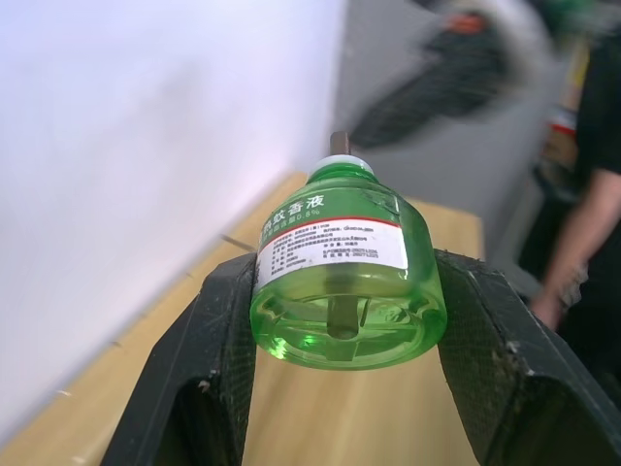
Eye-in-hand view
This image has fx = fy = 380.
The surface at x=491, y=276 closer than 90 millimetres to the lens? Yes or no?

Yes

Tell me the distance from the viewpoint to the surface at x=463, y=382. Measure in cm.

7.2 centimetres

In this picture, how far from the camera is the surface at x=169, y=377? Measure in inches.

2.3 inches

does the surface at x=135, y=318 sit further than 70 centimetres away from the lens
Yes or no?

No

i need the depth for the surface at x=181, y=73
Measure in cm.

31.7 centimetres

